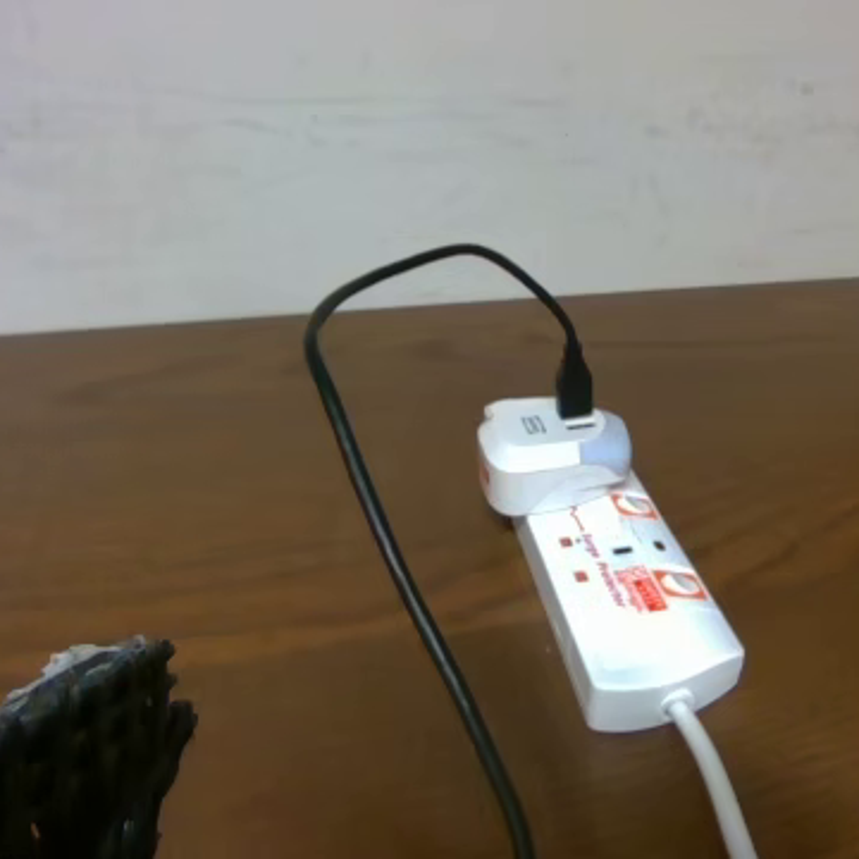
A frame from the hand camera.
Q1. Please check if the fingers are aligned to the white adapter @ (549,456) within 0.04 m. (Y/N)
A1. N

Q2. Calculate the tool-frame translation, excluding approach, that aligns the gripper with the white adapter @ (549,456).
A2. right 0.003 m; down 0.086 m

